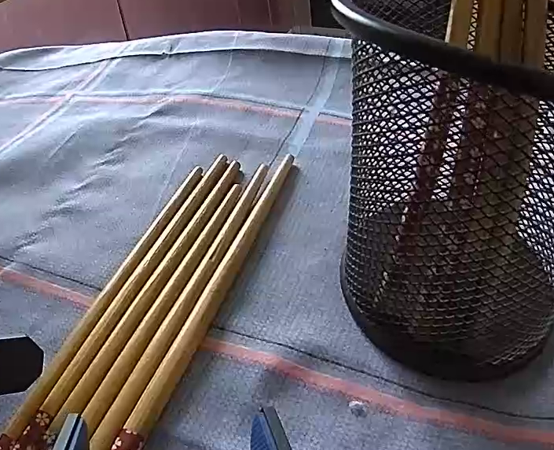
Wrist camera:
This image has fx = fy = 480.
farther of the spot at x=268, y=23 and the spot at x=339, y=12 = spot at x=268, y=23
depth order the spot at x=188, y=341 vs the spot at x=103, y=35 - farther = spot at x=103, y=35
the spot at x=485, y=388/the spot at x=248, y=118 farther from lens = spot at x=248, y=118
the spot at x=302, y=160 z-depth (mm) = 226
